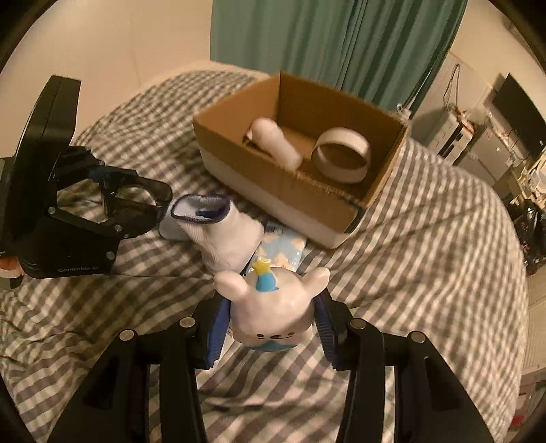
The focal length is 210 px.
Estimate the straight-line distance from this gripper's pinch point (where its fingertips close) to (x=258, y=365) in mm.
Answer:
75

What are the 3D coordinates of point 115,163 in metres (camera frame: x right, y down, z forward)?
(-0.227, -0.094, 0.232)

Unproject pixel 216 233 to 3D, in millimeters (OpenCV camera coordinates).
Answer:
(-52, 4, 192)

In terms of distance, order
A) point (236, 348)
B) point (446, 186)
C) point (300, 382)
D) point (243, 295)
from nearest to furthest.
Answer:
point (243, 295), point (300, 382), point (236, 348), point (446, 186)

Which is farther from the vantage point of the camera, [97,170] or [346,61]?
[346,61]

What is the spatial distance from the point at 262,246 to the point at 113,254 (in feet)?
0.528

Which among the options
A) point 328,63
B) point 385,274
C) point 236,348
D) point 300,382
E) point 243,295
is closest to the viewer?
point 243,295

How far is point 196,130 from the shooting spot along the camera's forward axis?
8.77 inches

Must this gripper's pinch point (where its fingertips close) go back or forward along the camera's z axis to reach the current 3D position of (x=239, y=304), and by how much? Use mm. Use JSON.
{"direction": "back", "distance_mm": 37}

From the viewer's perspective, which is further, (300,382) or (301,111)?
(301,111)

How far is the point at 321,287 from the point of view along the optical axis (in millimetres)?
96

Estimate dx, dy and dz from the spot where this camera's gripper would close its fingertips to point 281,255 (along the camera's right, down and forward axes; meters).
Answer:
(0.009, -0.007, 0.109)

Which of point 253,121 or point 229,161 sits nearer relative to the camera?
point 229,161

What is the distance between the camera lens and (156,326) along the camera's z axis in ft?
0.498

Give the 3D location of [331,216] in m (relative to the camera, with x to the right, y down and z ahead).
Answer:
(0.055, -0.011, 0.190)

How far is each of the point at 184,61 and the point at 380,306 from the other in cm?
96.4

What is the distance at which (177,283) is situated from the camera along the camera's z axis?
0.666 ft

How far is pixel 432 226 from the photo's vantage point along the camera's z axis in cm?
23.5

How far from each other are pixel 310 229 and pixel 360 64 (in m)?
2.262

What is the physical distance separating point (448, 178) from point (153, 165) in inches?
19.04

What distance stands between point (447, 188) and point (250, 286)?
0.359 metres

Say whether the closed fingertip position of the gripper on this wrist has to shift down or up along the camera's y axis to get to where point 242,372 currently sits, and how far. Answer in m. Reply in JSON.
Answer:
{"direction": "down", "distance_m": 0.082}

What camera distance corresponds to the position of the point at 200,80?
417 millimetres

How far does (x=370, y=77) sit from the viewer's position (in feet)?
5.112

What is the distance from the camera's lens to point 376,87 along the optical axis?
1.602m

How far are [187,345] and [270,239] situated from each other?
191 mm

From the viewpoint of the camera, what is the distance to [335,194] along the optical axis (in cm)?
16.5
